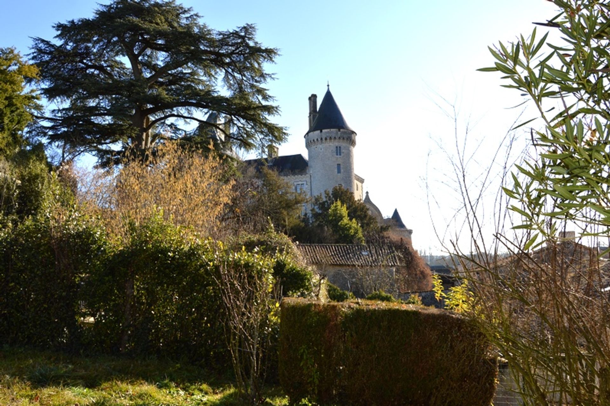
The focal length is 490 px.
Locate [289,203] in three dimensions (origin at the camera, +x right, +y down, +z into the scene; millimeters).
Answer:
(-903, 0, 29094)

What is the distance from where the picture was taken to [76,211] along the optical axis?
337 inches

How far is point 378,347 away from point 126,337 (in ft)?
13.7

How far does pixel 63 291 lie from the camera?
7613 millimetres

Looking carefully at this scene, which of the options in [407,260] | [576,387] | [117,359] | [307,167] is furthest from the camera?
[307,167]

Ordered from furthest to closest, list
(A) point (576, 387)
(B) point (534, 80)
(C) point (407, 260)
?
(C) point (407, 260) → (A) point (576, 387) → (B) point (534, 80)

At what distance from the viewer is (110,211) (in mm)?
12797

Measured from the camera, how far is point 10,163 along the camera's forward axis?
43.8ft

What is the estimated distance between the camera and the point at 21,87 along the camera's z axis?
15.4 m

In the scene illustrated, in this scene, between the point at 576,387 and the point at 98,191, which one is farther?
the point at 98,191

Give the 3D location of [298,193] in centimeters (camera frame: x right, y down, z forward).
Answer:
(-44, -60, 3147)

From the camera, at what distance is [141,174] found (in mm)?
14125

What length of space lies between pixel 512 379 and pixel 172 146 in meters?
12.3

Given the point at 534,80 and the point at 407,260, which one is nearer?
the point at 534,80

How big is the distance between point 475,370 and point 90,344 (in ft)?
18.6

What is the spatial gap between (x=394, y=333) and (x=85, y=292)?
188 inches

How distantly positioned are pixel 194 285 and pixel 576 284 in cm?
558

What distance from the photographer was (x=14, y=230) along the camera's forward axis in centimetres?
810

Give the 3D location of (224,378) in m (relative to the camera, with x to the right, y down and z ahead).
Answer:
(-1.20, 2.61, 7.23)

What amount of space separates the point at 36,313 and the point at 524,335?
7164 millimetres

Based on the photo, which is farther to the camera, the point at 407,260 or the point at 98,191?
the point at 407,260

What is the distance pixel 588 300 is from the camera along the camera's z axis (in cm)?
294

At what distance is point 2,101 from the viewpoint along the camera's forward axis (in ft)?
48.3
